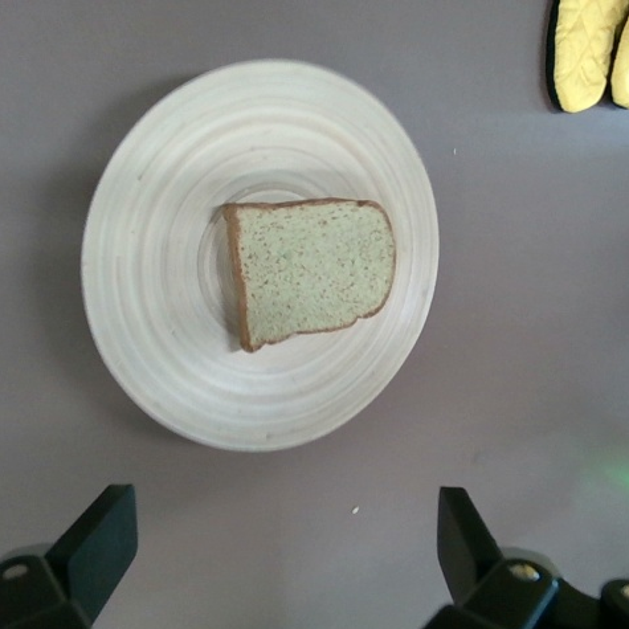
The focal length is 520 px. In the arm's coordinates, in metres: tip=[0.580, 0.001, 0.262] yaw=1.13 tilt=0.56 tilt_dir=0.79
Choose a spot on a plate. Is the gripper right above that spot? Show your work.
Plate: pixel (272, 131)
Going straight down, the gripper lands at: (135, 341)
Offset right in the image ≈ 0.116 m
Offset up in the image ≈ 0.142 m
Image right, in the arm's axes = (cos(yaw), sin(yaw)) = (cos(1.13), sin(1.13)) = (0.427, 0.904)
Image up, in the arm's axes = (-sin(yaw), cos(yaw)) = (-0.904, 0.427)
Move = offset right * image right + offset up * image up = 0.116 * (0.427, 0.904) + 0.142 * (-0.904, 0.427) = (-0.079, 0.165) m
Target = tip + move = (0.580, 0.001) + (-0.079, 0.165) = (0.501, 0.166) m
Length of the move = sqrt((-0.079)^2 + 0.165^2) = 0.183 m
Lined up (within 0.02 m)? 0.183 >= 0.02, so no
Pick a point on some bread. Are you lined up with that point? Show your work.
Bread: pixel (313, 261)
Going straight down, the gripper lands at: (135, 341)
Offset right in the image ≈ 0.144 m
Offset up in the image ≈ 0.042 m
Image right, in the arm's axes = (cos(yaw), sin(yaw)) = (cos(1.13), sin(1.13)) = (0.427, 0.904)
Image up, in the arm's axes = (-sin(yaw), cos(yaw)) = (-0.904, 0.427)
Move = offset right * image right + offset up * image up = 0.144 * (0.427, 0.904) + 0.042 * (-0.904, 0.427) = (0.024, 0.148) m
Target = tip + move = (0.580, 0.001) + (0.024, 0.148) = (0.604, 0.149) m
Length of the move = sqrt(0.024^2 + 0.148^2) = 0.150 m
Lined up (within 0.02 m)? 0.150 >= 0.02, so no
